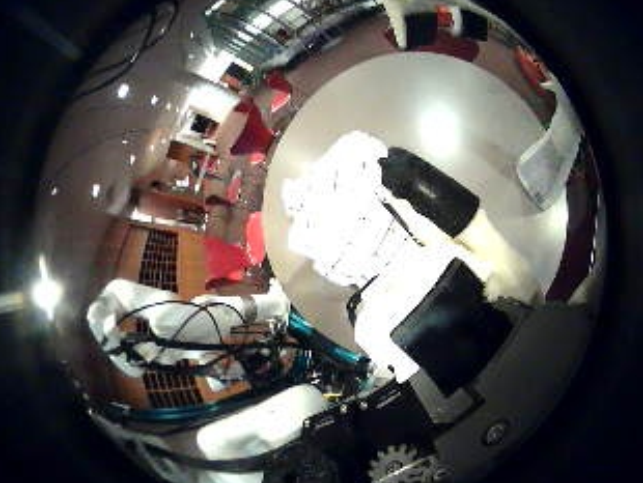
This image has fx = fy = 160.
### Hey, which is nearer the camera, the surface at (254, 117) or the surface at (218, 123)?
The surface at (254, 117).

### How far does the surface at (258, 247) lie from the point of view of this shot?
About 121.4 cm.

### Is it the surface at (272, 208) or the surface at (359, 150) that's closer to the camera?
The surface at (359, 150).

### Which is nearer in depth, the surface at (196, 334) or the surface at (320, 179)?
The surface at (196, 334).

